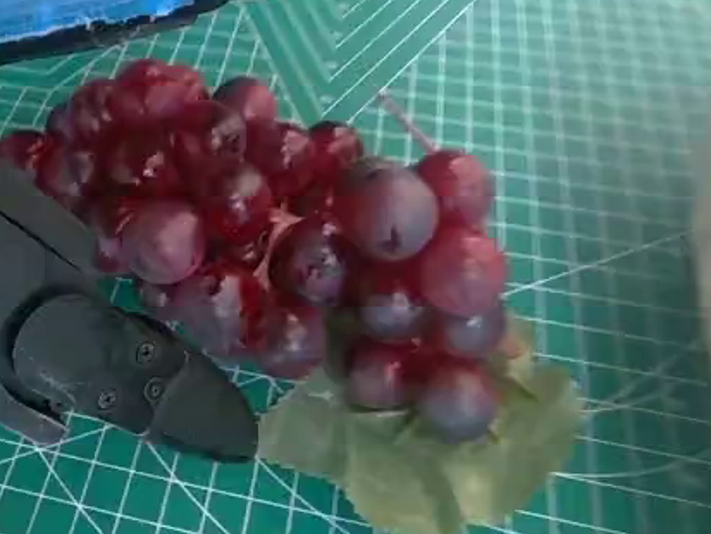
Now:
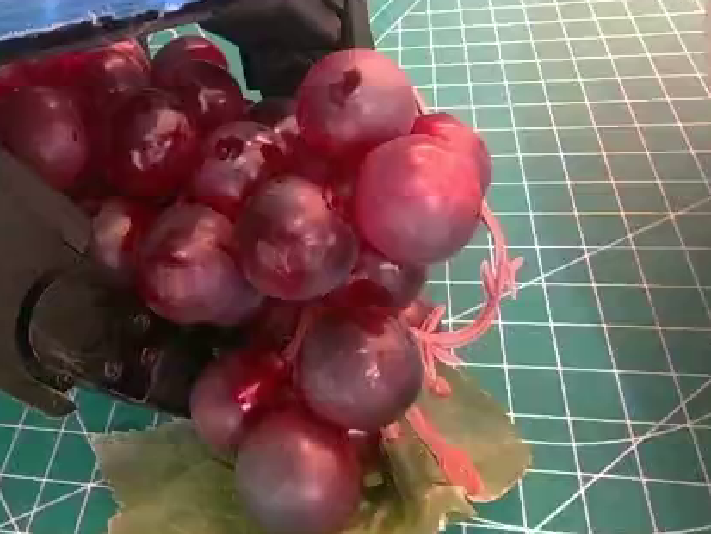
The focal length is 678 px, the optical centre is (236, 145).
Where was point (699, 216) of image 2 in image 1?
[663, 251]
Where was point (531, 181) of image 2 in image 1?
[536, 201]
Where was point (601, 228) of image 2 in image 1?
[588, 249]
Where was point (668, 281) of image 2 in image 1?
[631, 299]
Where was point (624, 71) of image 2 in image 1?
[623, 115]
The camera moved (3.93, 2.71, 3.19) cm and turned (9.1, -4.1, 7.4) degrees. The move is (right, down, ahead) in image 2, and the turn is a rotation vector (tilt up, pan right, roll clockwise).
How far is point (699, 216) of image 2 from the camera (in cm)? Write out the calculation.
In image 1: (663, 251)
Lens distortion: small
With the camera's turn undone = (663, 251) rotated by (-9.1, 4.1, -7.4) degrees = (768, 308)
Shift in y = 308 - 216 = 92 px
Pixels from centre = 308 - 145 = 163 px
Depth = (focal length * move down - pixels from centre * move ahead) / shift = (678 * 2.71 - 163 * 3.19) / 92 = (1837.38 - 519.97) / 92 = 1317.41 / 92 = 14.3 cm
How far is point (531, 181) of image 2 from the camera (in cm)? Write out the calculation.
In image 1: (536, 201)
Lens distortion: small
With the camera's turn undone = (536, 201) rotated by (-9.1, 4.1, -7.4) degrees = (616, 270)
Shift in y = 270 - 181 = 89 px
Pixels from centre = 270 - 145 = 125 px
Depth = (focal length * move down - pixels from centre * move ahead) / shift = (678 * 2.71 - 125 * 3.19) / 89 = (1837.38 - 398.75) / 89 = 1438.63 / 89 = 16.2 cm
